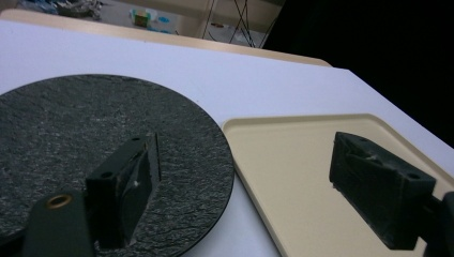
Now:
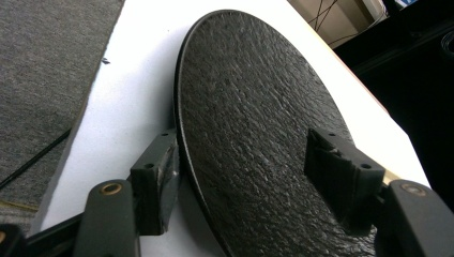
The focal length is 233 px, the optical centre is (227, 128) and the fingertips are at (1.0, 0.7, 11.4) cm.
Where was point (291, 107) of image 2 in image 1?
[130, 121]
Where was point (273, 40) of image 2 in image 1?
[92, 79]
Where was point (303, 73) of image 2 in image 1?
[139, 89]
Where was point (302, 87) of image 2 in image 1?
[141, 100]
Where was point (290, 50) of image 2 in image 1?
[117, 80]
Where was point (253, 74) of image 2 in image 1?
[69, 118]
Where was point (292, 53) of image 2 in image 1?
[119, 80]
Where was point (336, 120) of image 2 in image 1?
[189, 108]
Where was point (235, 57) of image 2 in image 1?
[38, 116]
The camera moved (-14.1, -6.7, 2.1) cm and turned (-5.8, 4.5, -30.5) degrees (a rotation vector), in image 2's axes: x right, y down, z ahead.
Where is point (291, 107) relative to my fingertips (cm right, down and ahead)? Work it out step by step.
Match in image 1: (130, 121)
Lens distortion: small
Without the rotation = (130, 121) rotated by (5.8, -4.5, 30.5) degrees = (131, 42)
Disparity in x = 131 − 291 = -160 px
Pixels from centre = 131 − 227 = -96 px
Depth = (focal length × move right − pixels from centre × move ahead) / disparity = (233 × (-14.1) − (-96) × 2.1) / (-160) = (-3285.3 − (-201.6)) / (-160) = -3083.7 / (-160) = 19.3 cm
Right of the camera = (x − centre x) × depth / focal length = (291 − 227) × 19.3 / 233 = 5.3 cm
Down from the camera = (y − centre y) × depth / focal length = (107 − 128) × 19.3 / 233 = -1.7 cm
Offset = (right, down, depth) − fingertips = (5.3, -1.7, 19.3) − (1.0, 0.7, 11.4) = (4.3, -2.4, 7.9) cm
Between the fingers? no
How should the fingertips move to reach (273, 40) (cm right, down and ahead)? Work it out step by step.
Match in image 1: (92, 79)
Lens distortion: small
Without the rotation = (92, 79) rotated by (5.8, -4.5, 30.5) degrees = (116, -21)
Disparity in x = 116 − 273 = -157 px
Pixels from centre = 116 − 227 = -111 px
Depth = (focal length × move right − pixels from centre × move ahead) / disparity = (233 × (-14.1) − (-111) × 2.1) / (-157) = (-3285.3 − (-233.1)) / (-157) = -3052.2 / (-157) = 19.4 cm
Right of the camera = (x − centre x) × depth / focal length = (273 − 227) × 19.4 / 233 = 3.8 cm
Down from the camera = (y − centre y) × depth / focal length = (40 − 128) × 19.4 / 233 = -7.3 cm
Offset = (right, down, depth) − fingertips = (3.8, -7.3, 19.4) − (1.0, 0.7, 11.4) = (2.8, -8.0, 8.0) cm
Between the fingers? no
